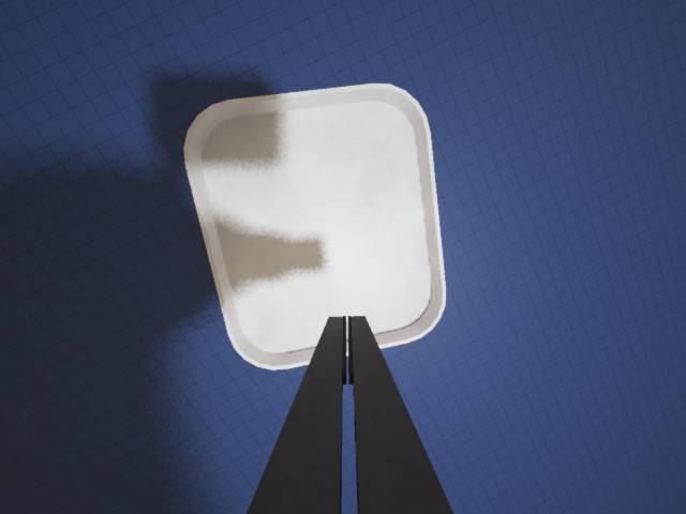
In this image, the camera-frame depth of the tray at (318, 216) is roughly 20.6 cm.
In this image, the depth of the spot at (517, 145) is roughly 22.1 cm.
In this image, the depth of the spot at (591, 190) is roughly 23.6 cm.
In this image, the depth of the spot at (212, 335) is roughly 21.2 cm.
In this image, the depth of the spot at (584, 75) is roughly 21.9 cm.
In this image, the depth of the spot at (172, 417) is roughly 21.8 cm.
